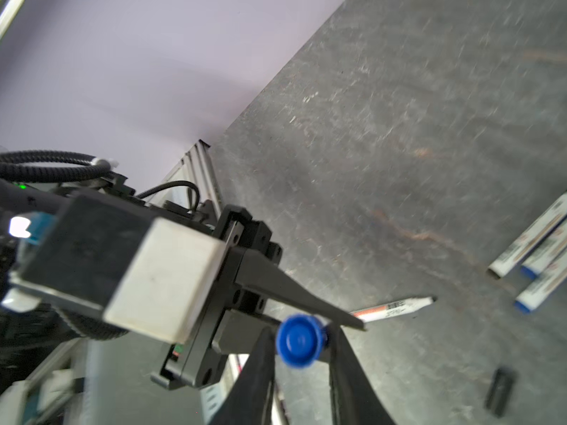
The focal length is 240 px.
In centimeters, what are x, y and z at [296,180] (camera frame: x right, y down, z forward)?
(2.5, -5.6, 43.7)

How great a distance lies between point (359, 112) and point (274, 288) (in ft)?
1.175

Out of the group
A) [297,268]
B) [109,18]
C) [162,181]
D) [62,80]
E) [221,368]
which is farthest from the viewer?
[162,181]

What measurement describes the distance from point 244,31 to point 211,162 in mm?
296

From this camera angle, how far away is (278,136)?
0.508 m

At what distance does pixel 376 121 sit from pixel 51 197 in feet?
1.276

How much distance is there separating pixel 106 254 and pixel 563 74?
1.462 feet

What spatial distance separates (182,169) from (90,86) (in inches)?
9.74

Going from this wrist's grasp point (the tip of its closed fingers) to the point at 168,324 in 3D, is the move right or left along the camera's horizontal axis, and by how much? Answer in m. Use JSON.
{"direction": "left", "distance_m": 0.039}

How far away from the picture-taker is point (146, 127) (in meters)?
0.624

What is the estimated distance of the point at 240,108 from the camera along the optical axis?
66.3cm

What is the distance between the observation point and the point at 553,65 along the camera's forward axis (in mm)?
255

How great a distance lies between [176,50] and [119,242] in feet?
1.957

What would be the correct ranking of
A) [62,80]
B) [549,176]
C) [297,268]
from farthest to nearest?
1. [62,80]
2. [297,268]
3. [549,176]

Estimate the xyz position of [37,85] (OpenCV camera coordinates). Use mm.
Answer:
(-484, -237, 504)

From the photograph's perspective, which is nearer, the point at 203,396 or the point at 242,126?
the point at 203,396

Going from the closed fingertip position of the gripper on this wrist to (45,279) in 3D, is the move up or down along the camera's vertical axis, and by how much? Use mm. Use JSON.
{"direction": "up", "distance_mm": 31}

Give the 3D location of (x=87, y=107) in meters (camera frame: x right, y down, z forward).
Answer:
(-0.431, -0.218, 0.555)

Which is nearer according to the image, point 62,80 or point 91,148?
point 62,80

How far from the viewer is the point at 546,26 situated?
271 mm

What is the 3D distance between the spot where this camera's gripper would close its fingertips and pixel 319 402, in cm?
27.1

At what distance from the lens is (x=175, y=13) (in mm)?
487

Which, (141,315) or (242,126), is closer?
(141,315)

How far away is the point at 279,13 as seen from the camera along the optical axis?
1.756ft

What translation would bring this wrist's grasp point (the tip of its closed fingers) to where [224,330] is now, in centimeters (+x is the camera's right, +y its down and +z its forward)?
(-3.8, 1.2, 3.7)

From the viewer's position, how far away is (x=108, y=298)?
7.0 centimetres

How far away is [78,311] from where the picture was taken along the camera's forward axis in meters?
0.072
